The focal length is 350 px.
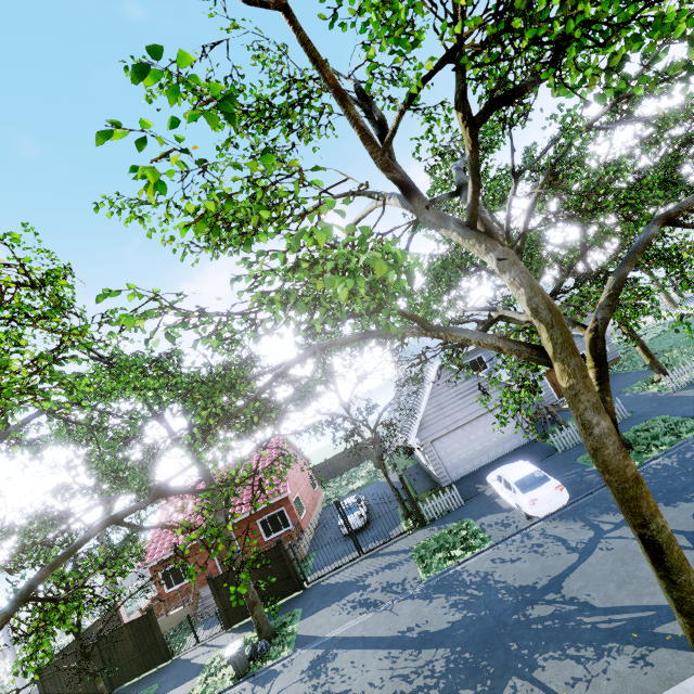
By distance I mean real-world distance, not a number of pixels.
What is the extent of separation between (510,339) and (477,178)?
2.56m

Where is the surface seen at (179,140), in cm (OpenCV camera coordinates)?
(-117, -144, 242)

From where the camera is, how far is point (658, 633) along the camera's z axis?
714 cm

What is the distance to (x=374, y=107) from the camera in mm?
6629

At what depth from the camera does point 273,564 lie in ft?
55.5

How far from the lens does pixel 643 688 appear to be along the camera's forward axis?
6.39 meters

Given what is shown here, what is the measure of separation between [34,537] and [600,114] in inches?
1078

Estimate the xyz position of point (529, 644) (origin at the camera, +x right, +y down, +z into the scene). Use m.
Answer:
(4.38, 7.14, 8.32)

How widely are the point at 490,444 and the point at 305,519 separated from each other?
43.9ft

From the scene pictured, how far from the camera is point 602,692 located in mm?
6645

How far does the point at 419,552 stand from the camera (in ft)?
48.8

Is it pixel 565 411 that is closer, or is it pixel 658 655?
pixel 658 655

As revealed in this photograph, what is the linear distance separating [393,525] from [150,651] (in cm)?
1301

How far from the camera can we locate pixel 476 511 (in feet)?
51.8

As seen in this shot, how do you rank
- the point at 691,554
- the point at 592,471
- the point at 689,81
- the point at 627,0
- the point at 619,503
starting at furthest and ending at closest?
the point at 592,471 > the point at 691,554 > the point at 627,0 > the point at 619,503 > the point at 689,81

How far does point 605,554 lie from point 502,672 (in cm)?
446

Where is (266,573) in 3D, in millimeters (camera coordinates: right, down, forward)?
(-3929, 10995, 16875)

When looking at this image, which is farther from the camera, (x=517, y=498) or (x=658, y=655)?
(x=517, y=498)

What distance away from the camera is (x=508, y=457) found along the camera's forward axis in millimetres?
18625

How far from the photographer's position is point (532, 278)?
5.36 metres

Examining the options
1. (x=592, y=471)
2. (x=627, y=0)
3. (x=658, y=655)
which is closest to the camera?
(x=627, y=0)

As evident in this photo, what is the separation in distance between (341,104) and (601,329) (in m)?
5.58
